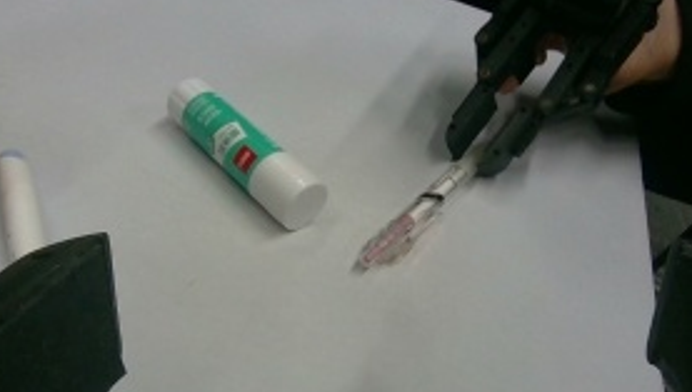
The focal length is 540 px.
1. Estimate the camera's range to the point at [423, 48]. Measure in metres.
I'd estimate 0.440 metres.
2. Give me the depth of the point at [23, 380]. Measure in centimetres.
The point at [23, 380] sits about 6.2 centimetres away.
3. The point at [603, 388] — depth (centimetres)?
Its depth is about 21.5 centimetres.
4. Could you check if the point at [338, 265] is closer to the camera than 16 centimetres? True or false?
False.
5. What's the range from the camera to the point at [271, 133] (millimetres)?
It's 300 millimetres away.
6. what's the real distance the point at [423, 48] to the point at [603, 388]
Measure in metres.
The distance is about 0.300 metres.
